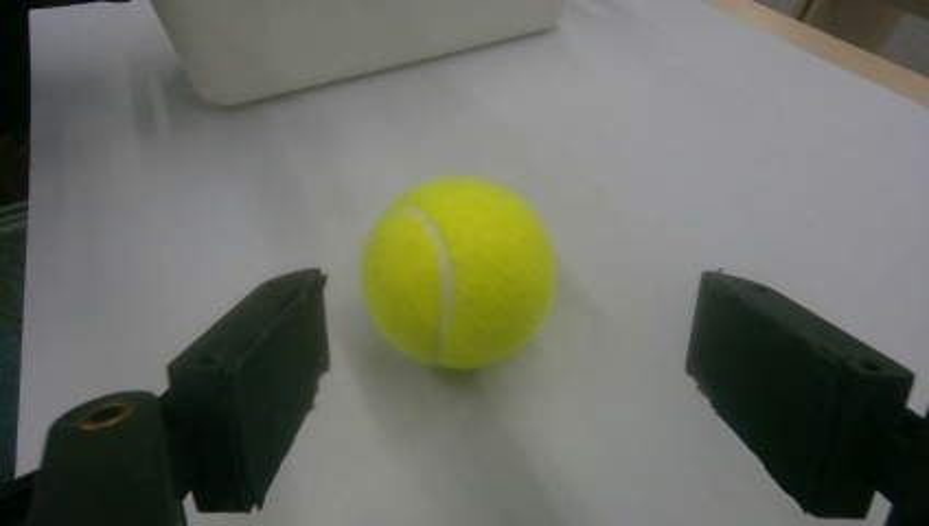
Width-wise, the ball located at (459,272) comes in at 6 centimeters.
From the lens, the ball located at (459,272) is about 14 centimeters away.
